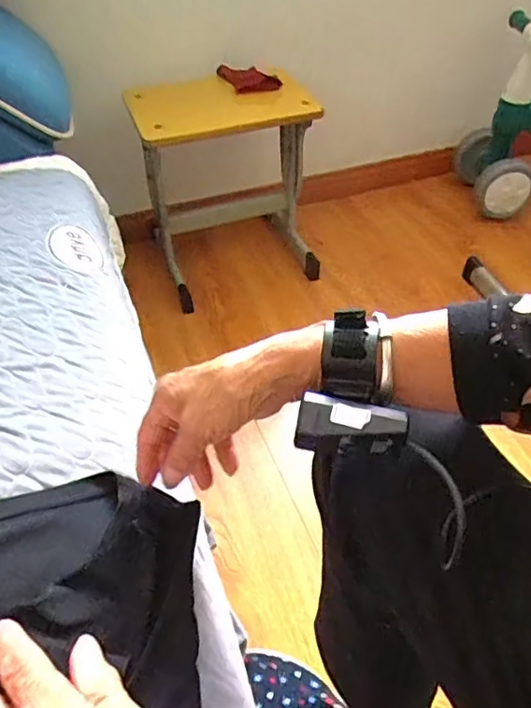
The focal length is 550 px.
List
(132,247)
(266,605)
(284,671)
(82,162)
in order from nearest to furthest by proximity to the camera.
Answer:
1. (284,671)
2. (266,605)
3. (132,247)
4. (82,162)

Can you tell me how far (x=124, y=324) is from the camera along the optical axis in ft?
2.08

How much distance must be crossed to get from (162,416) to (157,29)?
1.37 metres

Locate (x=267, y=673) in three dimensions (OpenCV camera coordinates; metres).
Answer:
(0.003, 0.390, 0.664)

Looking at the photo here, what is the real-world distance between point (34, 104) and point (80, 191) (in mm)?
237

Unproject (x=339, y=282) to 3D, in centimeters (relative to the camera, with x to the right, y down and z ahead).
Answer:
(17.9, -17.3, 131.7)

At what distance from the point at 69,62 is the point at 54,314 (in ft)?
4.49

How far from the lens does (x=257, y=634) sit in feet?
2.37

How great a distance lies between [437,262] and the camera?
1413 millimetres

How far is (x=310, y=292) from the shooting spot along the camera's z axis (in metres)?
1.32

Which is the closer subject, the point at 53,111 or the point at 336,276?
the point at 53,111

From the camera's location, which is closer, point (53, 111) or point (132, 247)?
point (53, 111)

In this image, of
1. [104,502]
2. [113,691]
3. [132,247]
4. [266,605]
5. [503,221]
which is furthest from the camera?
[503,221]

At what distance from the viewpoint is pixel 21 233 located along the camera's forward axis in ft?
2.28

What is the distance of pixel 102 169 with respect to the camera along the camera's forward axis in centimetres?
185.8

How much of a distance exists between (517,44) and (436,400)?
4.559ft

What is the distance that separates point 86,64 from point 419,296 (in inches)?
46.56

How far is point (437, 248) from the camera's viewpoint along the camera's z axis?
143.8 centimetres

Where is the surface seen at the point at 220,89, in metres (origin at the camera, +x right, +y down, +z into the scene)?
(-0.094, -0.547, 1.127)

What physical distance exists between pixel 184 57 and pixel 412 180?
2.377 feet

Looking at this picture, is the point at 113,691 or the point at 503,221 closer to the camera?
the point at 113,691

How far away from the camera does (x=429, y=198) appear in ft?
4.96

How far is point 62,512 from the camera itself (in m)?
0.42
